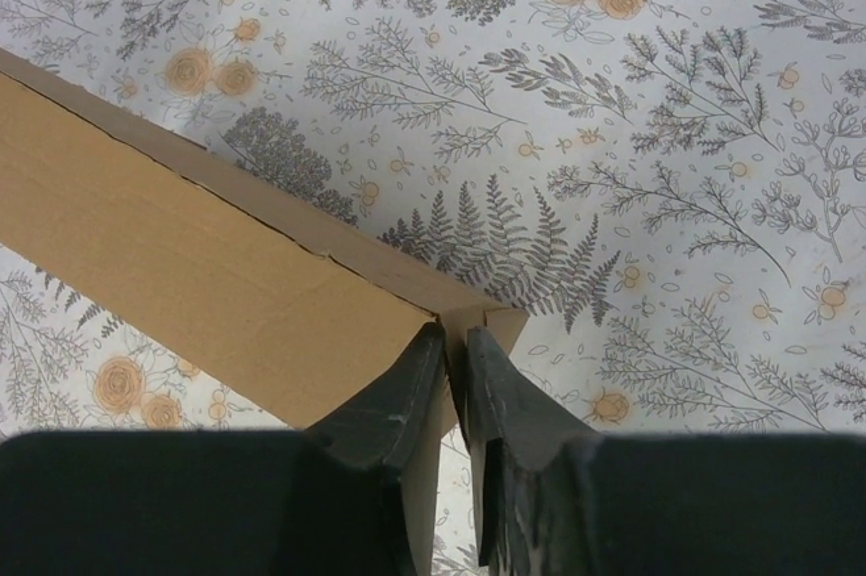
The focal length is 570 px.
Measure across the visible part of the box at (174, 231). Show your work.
Physical span ≈ 7.1 cm
Opposite edges: (127, 321), (213, 157)
Span in the image = √((213 − 127)² + (321 − 157)²) = 185 px
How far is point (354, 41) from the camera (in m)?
0.413
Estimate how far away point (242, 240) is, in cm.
19.7
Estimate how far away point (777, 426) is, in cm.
33.1
